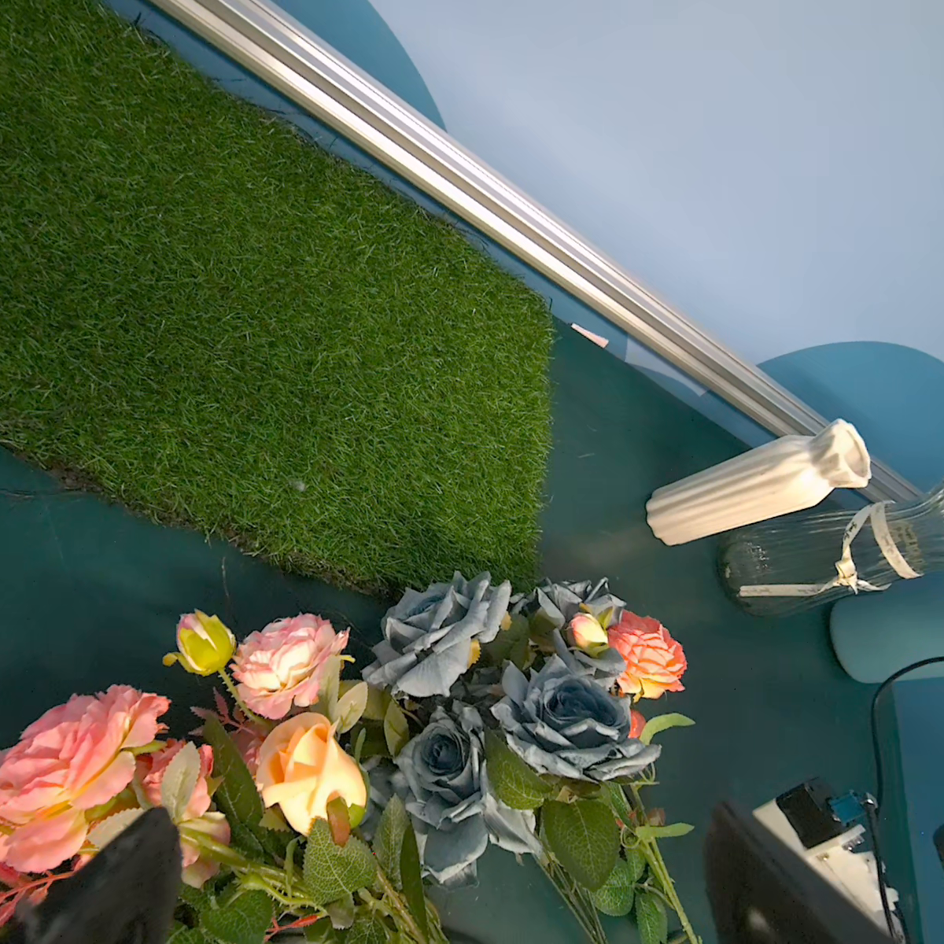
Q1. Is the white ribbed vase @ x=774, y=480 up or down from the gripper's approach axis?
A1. Down

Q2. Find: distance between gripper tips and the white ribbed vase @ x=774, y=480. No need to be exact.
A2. Around 437 mm

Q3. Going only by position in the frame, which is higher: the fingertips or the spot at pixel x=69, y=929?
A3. The fingertips

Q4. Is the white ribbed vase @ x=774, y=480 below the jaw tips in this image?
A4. No

